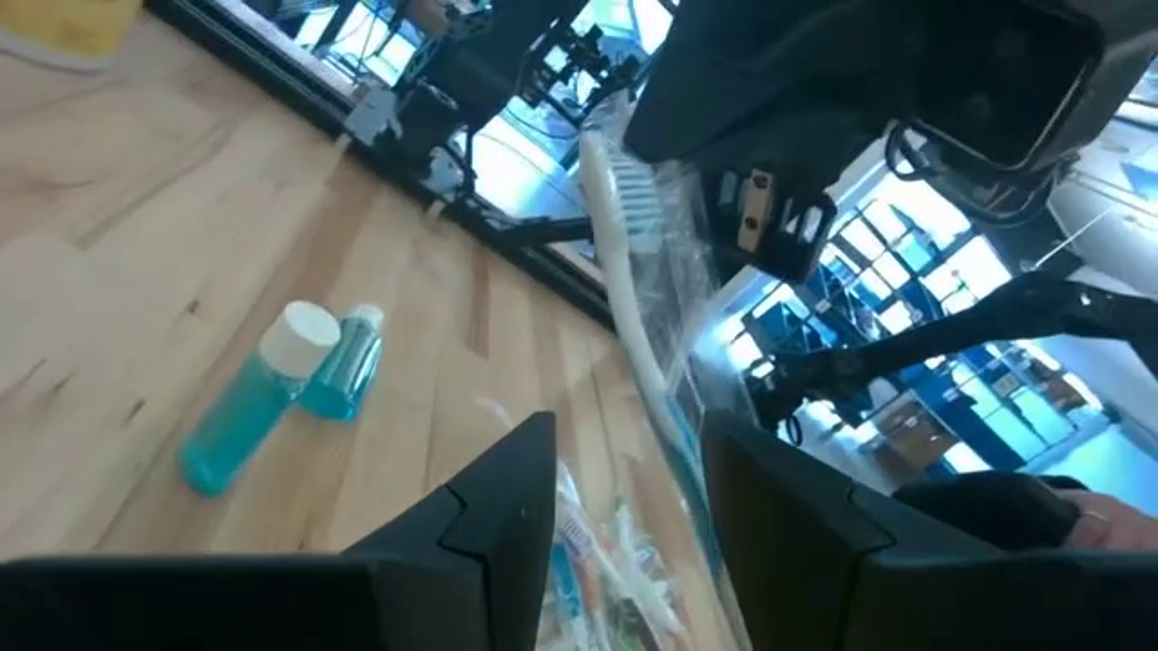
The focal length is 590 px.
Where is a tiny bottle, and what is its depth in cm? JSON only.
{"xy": [299, 340], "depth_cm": 21.3}
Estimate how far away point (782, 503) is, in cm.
7.4
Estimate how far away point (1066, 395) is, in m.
3.86
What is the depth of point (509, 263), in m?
0.66
